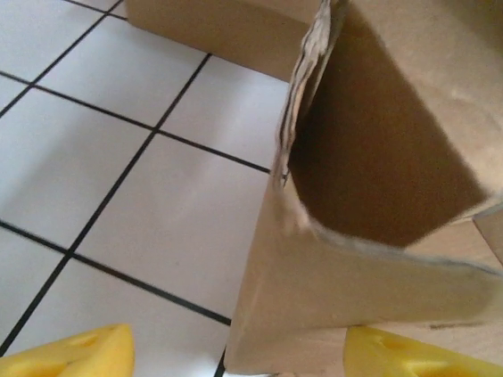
my fingertips and the box at pixel <399, 142>, less than 100 millimeters apart? Yes or no?

Yes

